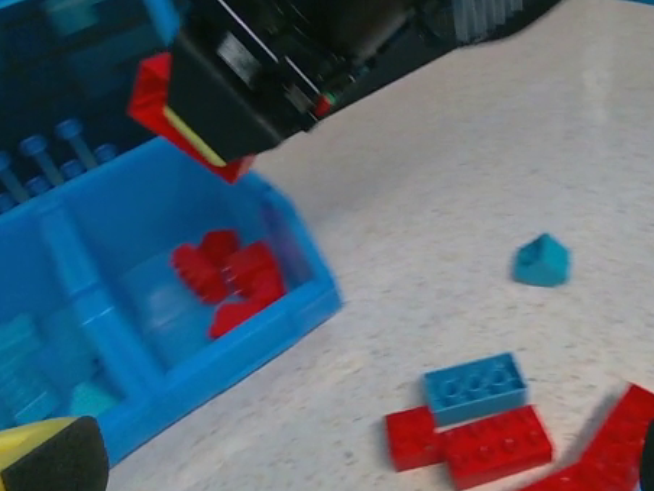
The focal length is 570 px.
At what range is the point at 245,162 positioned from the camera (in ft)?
0.945

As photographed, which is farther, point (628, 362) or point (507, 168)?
point (507, 168)

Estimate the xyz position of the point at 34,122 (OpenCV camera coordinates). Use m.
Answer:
(-0.288, -0.121, 0.570)

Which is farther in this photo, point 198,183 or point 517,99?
point 517,99

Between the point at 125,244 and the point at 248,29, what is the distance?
0.419 meters

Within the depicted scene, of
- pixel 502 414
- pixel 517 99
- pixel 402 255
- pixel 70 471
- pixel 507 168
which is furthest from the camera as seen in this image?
pixel 517 99

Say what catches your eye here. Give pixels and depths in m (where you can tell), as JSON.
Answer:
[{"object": "gripped red lego", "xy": [156, 96]}, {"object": "bin", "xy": [235, 330], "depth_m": 0.411}]

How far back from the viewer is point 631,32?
2.331ft

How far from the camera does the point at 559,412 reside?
36.0cm

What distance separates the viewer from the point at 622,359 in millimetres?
375

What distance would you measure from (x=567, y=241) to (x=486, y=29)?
46.5 cm

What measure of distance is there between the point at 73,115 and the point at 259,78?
1.482ft

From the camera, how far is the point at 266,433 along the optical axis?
40.7cm

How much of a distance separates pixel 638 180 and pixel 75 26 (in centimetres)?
55.1

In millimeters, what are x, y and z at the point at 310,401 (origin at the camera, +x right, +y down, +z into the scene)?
(-12, 115, 417)

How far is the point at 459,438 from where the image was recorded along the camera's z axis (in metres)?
0.342

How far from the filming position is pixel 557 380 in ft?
1.237

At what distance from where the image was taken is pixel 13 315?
54.2 cm
